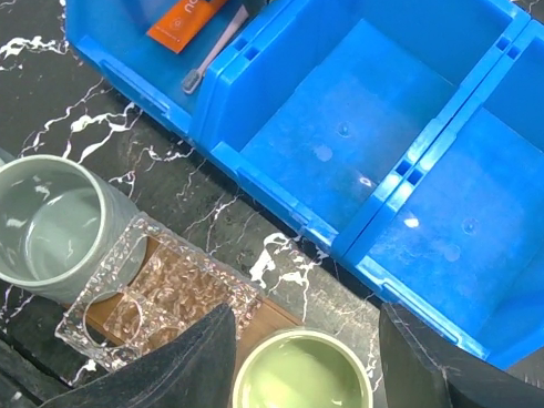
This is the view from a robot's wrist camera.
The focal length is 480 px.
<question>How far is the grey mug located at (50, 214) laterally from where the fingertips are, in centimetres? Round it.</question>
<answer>left by 21 cm</answer>
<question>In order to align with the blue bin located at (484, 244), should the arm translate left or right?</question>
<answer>right</answer>
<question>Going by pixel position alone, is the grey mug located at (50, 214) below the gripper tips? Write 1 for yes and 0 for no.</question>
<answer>0</answer>
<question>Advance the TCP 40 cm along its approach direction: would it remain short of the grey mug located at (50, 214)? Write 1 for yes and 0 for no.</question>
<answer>0</answer>
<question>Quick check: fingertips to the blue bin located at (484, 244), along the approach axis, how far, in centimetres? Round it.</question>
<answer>~21 cm</answer>
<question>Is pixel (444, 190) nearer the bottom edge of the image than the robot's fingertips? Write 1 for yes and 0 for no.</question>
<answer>0</answer>
